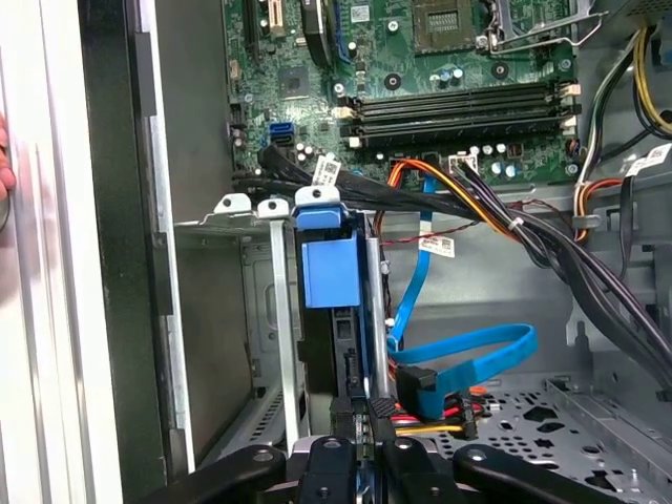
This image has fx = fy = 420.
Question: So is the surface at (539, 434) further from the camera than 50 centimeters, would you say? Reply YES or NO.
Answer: NO.

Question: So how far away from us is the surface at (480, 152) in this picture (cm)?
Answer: 29.1 centimeters.

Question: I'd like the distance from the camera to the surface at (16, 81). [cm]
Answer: 34.4 centimeters.

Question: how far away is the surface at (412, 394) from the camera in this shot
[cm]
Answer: 16.9 centimeters.

